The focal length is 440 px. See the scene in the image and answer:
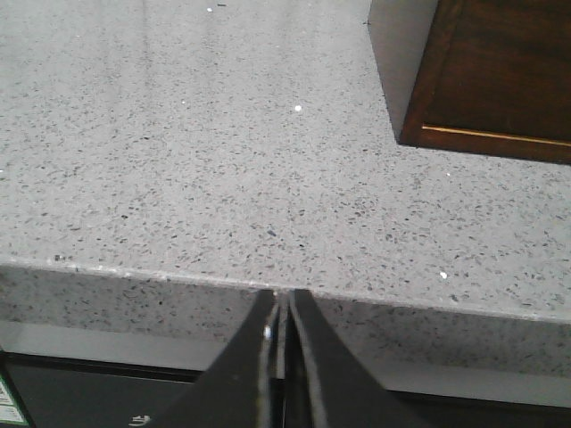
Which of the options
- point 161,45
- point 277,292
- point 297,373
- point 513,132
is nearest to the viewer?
point 297,373

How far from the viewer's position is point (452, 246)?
0.20 meters

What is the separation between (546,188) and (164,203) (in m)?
0.21

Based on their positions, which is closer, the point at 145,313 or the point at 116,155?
the point at 145,313

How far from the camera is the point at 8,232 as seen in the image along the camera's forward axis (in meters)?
0.19

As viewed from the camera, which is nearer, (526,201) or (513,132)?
(526,201)

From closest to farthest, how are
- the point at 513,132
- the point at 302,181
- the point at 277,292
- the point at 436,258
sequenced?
the point at 277,292 → the point at 436,258 → the point at 302,181 → the point at 513,132

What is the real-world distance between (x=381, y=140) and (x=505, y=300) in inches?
4.98

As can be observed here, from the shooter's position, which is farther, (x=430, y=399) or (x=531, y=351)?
(x=430, y=399)

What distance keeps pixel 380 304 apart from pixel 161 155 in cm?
14.2

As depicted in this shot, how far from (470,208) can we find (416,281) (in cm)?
6.6

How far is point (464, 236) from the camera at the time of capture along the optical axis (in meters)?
0.21

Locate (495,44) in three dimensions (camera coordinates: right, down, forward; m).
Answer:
(0.108, -0.078, 0.229)

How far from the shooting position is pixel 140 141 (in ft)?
0.83

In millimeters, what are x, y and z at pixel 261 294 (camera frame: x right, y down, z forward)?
(-6, 23, 105)

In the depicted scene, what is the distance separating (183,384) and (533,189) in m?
0.22

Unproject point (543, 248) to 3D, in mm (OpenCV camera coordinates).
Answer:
(120, 24, 207)

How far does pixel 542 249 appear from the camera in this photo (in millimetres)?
207

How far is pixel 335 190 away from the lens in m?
0.23

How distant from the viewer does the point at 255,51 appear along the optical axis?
0.38 meters

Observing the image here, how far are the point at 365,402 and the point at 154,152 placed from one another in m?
0.20

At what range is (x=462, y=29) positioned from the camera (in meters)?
0.23

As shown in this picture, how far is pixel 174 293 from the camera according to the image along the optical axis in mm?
182
